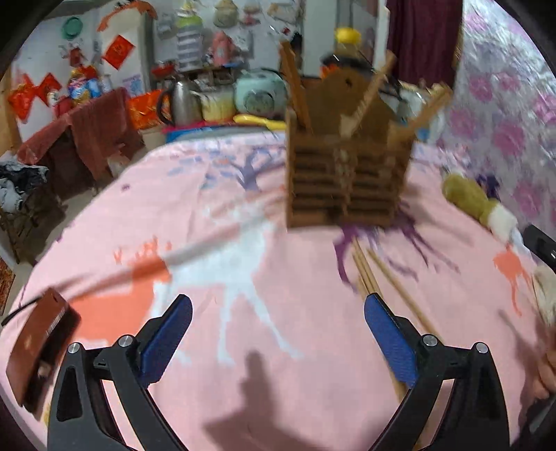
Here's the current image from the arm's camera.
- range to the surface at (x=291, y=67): 5.3 inches.
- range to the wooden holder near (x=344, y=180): 8.8 inches.
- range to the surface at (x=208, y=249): 8.8 inches.
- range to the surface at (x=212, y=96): 28.8 inches.
